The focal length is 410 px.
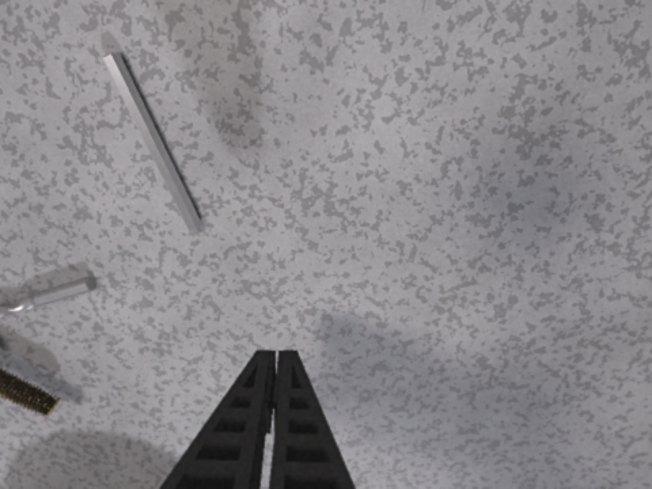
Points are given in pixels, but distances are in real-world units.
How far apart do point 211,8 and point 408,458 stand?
242 millimetres

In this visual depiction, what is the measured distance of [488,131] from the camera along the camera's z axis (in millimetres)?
161

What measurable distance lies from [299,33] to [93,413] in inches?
8.77

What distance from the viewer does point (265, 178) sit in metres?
0.168

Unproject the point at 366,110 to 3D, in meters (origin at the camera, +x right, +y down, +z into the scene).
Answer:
(0.015, -0.051, 0.157)

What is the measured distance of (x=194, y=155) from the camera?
0.536 ft

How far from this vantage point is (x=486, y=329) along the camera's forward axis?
200 mm

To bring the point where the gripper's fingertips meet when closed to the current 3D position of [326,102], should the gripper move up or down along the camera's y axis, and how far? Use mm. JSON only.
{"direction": "up", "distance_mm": 95}

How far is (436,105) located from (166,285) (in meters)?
0.140

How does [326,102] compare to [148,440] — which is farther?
[148,440]

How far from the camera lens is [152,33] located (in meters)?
0.145

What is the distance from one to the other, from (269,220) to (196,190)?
0.033 meters

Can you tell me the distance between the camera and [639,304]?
0.639 feet

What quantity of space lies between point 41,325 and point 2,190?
7.0 centimetres

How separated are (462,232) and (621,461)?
174 mm

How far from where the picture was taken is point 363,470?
0.243m

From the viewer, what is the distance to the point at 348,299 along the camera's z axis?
19.3 cm

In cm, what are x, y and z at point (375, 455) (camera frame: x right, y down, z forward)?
(2.8, 12.0, 23.8)

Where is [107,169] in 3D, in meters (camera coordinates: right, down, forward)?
(-0.090, -0.031, 0.165)

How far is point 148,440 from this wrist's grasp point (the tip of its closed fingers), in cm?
14.4

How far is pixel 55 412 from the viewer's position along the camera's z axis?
8.82 inches
